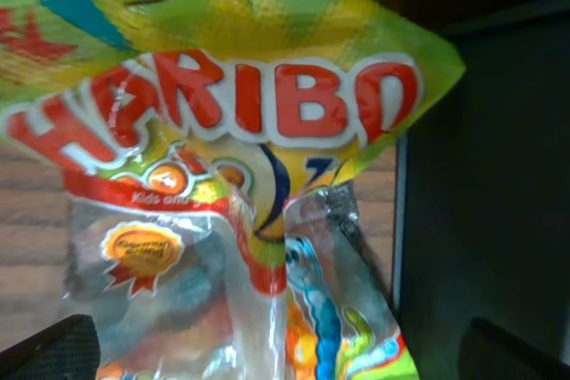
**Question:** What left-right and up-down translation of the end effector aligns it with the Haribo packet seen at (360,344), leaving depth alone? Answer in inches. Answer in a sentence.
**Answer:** The planar move that aligns the end effector with the Haribo packet seen at (360,344) is 1.2 inches to the right and 1.4 inches down.

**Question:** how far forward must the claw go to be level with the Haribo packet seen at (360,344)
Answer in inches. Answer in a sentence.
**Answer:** Depth-wise, along the approach, the Haribo packet seen at (360,344) lies in front of the fingers by 1.3 inches.

